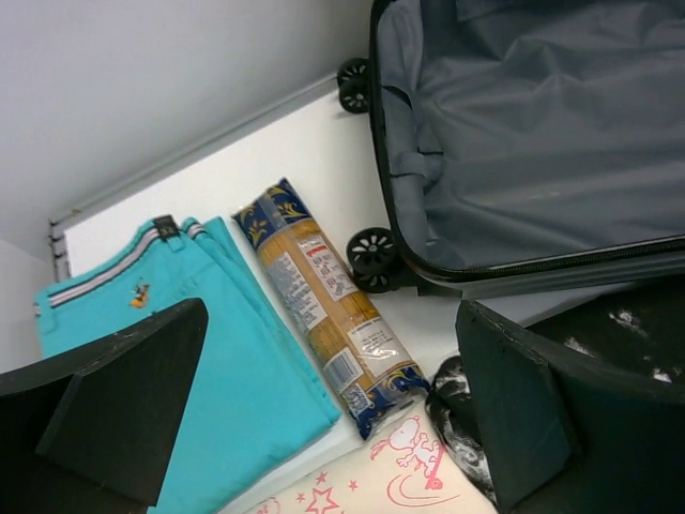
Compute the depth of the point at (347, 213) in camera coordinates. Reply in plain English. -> The point at (347, 213) sits 472 mm from the camera.
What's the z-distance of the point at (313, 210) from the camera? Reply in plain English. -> The depth at the point at (313, 210) is 484 mm.
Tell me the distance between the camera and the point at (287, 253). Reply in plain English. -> In this image, the depth of the point at (287, 253) is roughly 434 mm.
